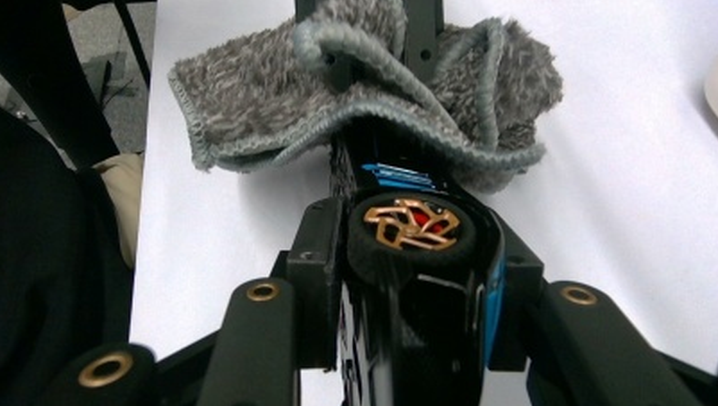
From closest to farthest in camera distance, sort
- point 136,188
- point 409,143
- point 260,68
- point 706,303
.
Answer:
1. point 409,143
2. point 260,68
3. point 706,303
4. point 136,188

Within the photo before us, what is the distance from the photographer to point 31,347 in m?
0.22

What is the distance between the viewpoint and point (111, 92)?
1.23 metres

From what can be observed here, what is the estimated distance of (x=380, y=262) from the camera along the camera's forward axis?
2.62 inches

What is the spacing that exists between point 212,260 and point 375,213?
135 mm

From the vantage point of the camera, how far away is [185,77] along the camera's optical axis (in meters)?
0.13

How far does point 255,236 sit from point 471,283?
0.15 metres

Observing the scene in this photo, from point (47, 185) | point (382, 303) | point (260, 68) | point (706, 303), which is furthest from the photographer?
point (47, 185)

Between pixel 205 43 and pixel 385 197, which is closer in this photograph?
pixel 385 197

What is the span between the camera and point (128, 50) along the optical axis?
4.357ft

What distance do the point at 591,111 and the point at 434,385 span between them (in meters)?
0.22

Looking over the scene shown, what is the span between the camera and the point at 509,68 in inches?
4.60

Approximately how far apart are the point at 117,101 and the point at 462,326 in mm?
1422

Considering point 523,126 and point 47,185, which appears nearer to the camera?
point 523,126

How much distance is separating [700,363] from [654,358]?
147 mm

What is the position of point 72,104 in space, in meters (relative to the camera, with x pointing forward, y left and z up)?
(0.435, 0.324, 0.111)

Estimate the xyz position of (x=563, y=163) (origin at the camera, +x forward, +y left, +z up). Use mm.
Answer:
(206, -109, 21)

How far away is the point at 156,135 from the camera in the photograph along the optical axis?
0.23 metres

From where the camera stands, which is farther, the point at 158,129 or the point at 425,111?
the point at 158,129

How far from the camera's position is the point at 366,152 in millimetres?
98

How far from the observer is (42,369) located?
0.22 meters

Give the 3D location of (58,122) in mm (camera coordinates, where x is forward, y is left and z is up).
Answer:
(443, 346, 93)

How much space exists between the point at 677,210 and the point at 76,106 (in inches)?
21.72
